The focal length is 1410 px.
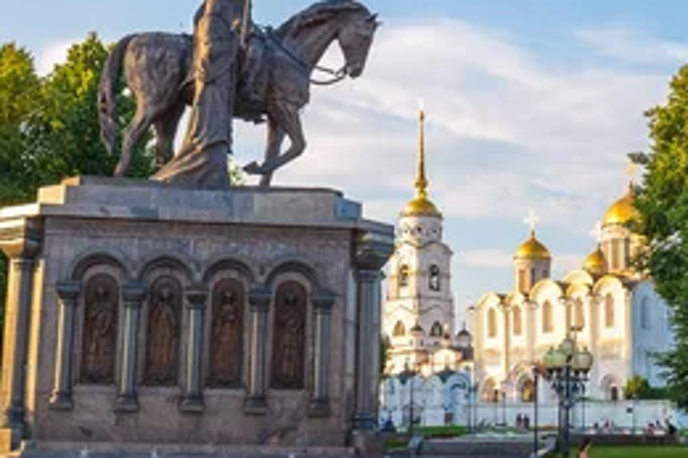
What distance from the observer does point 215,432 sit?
16.9 meters

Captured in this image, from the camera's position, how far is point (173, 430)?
1686cm

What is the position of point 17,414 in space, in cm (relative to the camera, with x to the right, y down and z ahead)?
(-376, 213, 1697)

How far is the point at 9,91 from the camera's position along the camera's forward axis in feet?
134

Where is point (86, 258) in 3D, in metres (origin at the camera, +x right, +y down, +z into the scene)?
(-3.04, 0.33, 17.17)

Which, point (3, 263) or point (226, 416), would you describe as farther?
point (3, 263)

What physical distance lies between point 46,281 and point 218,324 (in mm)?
2064

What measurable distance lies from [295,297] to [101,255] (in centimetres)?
234

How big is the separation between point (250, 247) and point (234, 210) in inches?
19.2

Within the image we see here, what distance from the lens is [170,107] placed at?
18.5 meters

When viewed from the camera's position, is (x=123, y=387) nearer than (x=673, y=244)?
Yes

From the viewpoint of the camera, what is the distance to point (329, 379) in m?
17.1

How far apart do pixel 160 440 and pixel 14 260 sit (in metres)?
2.84

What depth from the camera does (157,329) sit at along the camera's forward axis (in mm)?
17148

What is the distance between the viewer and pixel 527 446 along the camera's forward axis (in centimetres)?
5522

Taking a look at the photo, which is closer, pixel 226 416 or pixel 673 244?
pixel 226 416

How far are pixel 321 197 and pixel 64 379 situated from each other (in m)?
3.67

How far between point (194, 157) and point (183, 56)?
1.34m

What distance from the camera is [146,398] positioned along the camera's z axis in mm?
16915

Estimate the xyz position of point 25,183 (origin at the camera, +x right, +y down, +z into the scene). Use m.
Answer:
(-8.42, -1.22, 38.51)

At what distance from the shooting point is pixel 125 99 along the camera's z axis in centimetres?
4017
